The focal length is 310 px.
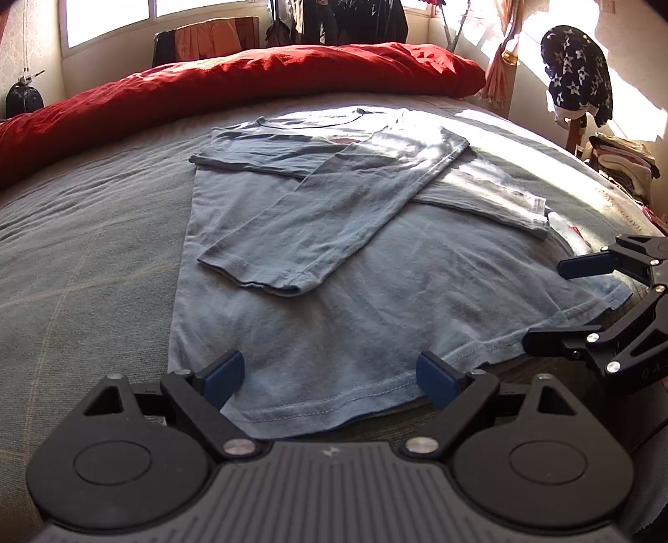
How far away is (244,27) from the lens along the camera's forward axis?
1317mm

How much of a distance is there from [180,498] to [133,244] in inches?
10.12

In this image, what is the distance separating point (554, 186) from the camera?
0.35 m

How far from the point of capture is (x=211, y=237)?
23.1 cm

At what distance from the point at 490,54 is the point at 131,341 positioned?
99.89 inches

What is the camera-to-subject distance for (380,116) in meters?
0.51

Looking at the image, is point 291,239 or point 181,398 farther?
point 291,239

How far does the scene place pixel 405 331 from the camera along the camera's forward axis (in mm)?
171

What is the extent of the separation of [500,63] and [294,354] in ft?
7.51

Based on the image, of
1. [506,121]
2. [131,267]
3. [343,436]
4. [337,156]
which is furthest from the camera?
[506,121]

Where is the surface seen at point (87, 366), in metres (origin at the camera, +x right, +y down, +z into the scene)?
(-0.149, 0.052, 0.143)

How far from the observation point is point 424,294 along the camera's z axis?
0.621ft

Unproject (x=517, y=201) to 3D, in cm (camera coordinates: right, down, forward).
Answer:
(20.1, -8.8, 28.4)

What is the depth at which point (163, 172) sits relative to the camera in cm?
36.6

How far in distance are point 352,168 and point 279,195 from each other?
0.09 m

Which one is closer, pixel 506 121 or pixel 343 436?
pixel 343 436

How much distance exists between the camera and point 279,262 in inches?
8.17

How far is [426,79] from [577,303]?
867 millimetres

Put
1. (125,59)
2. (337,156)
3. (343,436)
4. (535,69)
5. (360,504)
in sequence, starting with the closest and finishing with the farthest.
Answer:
(360,504), (343,436), (337,156), (535,69), (125,59)

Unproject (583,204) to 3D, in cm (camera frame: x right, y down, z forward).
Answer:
(35.3, -10.9, 31.9)

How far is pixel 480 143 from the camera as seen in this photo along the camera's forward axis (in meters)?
0.45

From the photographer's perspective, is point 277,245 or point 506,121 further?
point 506,121

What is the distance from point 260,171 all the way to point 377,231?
0.524 ft
